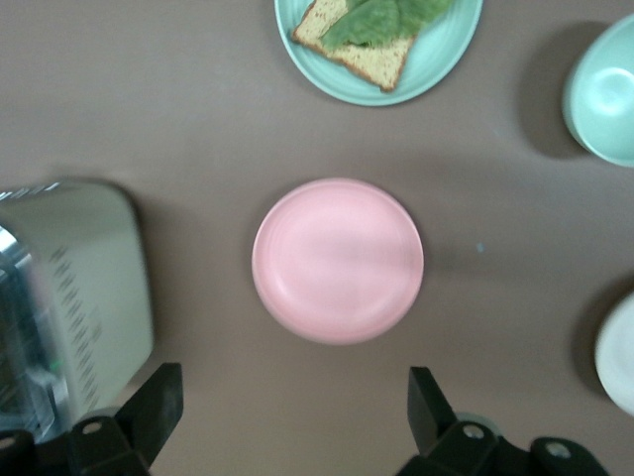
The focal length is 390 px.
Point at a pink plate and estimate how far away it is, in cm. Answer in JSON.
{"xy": [338, 263], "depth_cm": 46.9}
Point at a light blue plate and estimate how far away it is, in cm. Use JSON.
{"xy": [439, 47], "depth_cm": 38.9}
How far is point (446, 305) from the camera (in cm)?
47.9
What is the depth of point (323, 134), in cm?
43.0
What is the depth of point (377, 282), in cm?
46.9
